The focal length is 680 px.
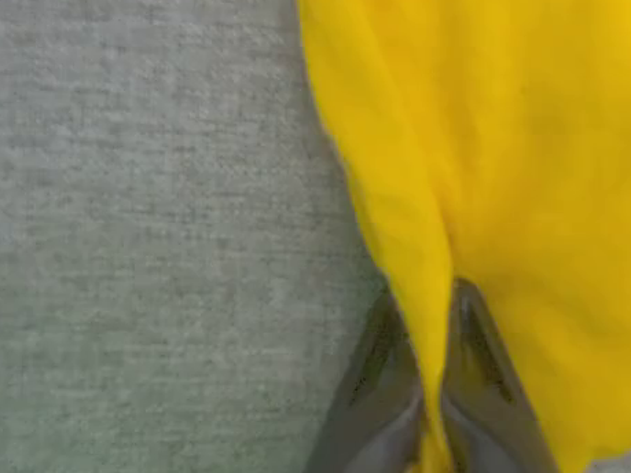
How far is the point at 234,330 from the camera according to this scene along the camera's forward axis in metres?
0.093

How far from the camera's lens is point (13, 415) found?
0.298ft

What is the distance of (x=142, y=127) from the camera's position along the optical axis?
96 mm

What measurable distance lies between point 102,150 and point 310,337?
38 millimetres

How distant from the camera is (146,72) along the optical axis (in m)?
0.096

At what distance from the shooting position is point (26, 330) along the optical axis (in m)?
0.092

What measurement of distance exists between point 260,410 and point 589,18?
7.3 centimetres

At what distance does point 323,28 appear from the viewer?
94 millimetres

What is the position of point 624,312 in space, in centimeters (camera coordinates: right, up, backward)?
(4.4, -1.1, -9.0)

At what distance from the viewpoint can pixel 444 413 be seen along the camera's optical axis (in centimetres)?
7.6

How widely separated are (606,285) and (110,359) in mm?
69

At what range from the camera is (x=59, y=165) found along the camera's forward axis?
94 millimetres

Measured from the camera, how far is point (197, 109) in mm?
96

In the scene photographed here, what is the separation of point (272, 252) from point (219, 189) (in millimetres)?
11

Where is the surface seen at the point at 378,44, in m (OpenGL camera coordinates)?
(0.009, 0.028, -0.096)

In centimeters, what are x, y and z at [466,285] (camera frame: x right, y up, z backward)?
(2.2, -0.7, -9.3)

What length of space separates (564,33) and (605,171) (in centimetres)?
2.1
